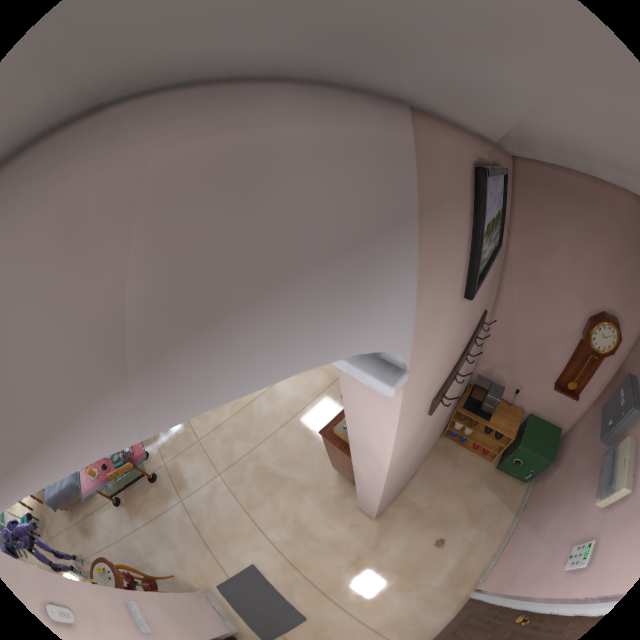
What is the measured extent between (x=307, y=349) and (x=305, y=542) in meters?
2.422

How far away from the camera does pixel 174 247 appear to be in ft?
0.364

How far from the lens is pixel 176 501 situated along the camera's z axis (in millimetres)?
1936

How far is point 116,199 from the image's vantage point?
0.079m

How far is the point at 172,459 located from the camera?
2396 mm

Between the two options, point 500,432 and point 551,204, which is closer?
point 551,204

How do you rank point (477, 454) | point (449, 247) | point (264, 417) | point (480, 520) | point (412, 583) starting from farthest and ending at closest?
1. point (264, 417)
2. point (477, 454)
3. point (480, 520)
4. point (412, 583)
5. point (449, 247)

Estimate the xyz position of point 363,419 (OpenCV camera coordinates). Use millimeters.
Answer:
(132, 301, 701)

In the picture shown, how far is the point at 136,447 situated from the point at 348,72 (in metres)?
3.357

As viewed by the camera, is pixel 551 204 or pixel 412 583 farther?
pixel 412 583

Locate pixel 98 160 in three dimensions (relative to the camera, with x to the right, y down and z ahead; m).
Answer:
(-0.103, -0.074, 0.064)

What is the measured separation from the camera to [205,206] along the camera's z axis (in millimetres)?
114

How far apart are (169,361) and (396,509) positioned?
97.83 inches

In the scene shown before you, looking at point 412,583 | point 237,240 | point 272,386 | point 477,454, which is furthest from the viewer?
point 272,386

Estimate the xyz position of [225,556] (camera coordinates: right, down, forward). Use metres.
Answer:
(-0.902, 2.256, 1.466)

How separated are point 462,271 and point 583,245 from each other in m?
1.345

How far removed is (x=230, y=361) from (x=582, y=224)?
184.4 cm

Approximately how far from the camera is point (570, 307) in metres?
1.071

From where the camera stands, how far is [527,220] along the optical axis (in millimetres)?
1090

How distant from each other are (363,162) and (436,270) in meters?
0.269

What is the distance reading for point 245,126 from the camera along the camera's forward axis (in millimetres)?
108

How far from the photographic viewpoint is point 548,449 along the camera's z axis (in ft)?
4.222

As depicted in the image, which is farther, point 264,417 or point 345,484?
point 264,417
